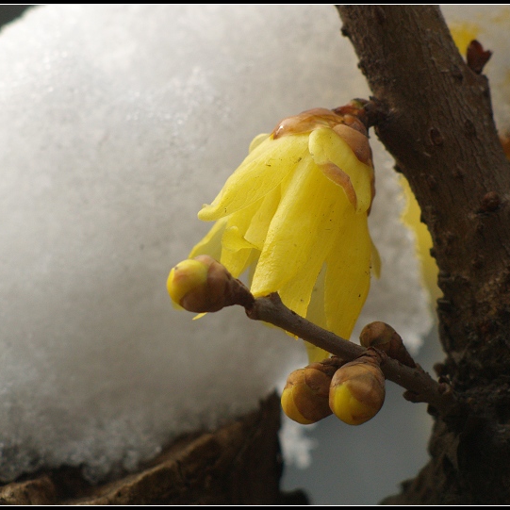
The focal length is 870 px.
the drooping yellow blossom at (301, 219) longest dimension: 2 cm
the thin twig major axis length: 2 cm
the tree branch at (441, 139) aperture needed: 1 cm
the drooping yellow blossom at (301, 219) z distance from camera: 8 cm
